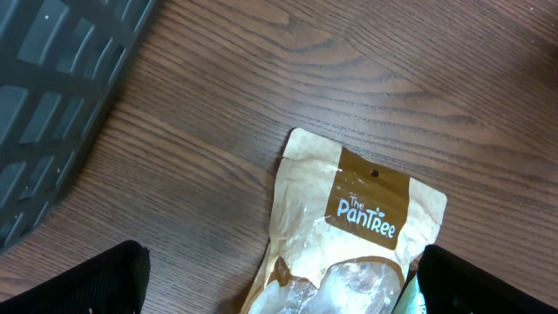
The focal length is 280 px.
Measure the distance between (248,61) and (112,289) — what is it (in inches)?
7.44

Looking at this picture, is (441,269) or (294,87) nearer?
(441,269)

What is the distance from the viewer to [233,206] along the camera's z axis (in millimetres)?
237

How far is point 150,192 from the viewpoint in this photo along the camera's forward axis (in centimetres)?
22.9

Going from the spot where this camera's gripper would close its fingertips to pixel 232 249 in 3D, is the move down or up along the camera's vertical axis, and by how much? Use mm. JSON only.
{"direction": "down", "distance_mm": 44}

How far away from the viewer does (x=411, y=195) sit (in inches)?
9.42

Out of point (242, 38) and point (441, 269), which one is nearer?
point (441, 269)

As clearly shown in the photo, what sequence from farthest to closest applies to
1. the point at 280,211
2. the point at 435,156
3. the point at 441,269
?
the point at 435,156 → the point at 280,211 → the point at 441,269

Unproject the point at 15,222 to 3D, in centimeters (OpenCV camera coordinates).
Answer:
(-16.2, 4.0, 17.2)

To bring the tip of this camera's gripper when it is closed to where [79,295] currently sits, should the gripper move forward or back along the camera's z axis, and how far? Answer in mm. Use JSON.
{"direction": "back", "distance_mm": 28}

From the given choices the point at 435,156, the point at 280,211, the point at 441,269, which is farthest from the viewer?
the point at 435,156

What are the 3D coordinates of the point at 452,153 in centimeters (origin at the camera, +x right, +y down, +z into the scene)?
(15.5, -0.4, 25.1)

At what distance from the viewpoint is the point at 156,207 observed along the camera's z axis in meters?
0.23

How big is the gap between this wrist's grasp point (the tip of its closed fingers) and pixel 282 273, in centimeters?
12.6

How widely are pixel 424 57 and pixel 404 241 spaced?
156mm

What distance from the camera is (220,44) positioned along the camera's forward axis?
0.23 m

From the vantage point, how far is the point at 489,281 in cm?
6.8

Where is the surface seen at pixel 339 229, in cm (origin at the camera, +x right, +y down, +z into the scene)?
(4.5, 5.4, 21.2)

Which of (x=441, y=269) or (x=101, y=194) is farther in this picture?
(x=101, y=194)

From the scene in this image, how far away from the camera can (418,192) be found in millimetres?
245

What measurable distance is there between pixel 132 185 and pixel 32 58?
5.18 inches

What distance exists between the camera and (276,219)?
0.22 meters

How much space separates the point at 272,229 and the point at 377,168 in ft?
0.33

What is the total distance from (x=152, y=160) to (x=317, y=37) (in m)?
0.17

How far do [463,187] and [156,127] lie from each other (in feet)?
0.89

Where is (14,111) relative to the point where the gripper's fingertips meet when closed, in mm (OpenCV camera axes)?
(-111, -53, 23)

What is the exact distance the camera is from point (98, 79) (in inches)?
6.81
